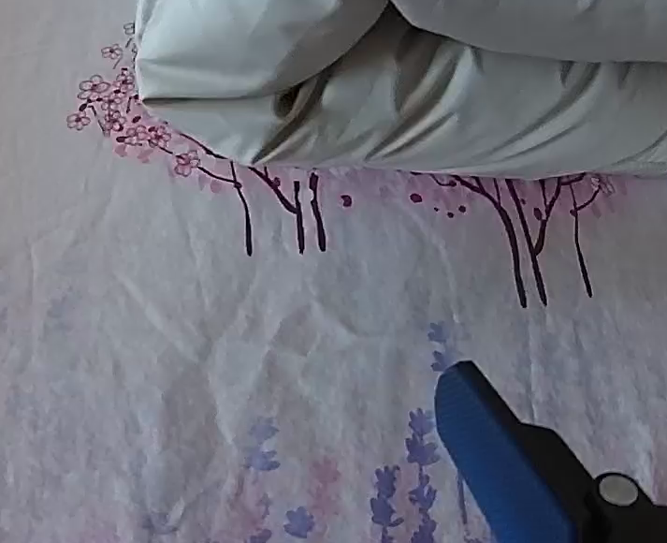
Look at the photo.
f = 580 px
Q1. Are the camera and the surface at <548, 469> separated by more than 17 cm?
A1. no

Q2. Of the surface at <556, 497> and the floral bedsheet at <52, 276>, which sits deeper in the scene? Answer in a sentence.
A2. For the surface at <556, 497> versus the floral bedsheet at <52, 276>, the deeper object is the floral bedsheet at <52, 276>.

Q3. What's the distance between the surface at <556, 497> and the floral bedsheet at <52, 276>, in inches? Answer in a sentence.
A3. From the surface at <556, 497> to the floral bedsheet at <52, 276> it is 6.1 in.

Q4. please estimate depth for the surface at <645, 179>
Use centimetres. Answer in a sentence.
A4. The surface at <645, 179> has a depth from the camera of 23.6 cm.

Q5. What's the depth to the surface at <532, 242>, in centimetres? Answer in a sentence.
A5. The camera is separated from the surface at <532, 242> by 21.0 cm.

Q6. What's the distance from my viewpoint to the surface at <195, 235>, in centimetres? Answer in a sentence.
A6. The estimated depth of the surface at <195, 235> from the camera is 18.1 cm.

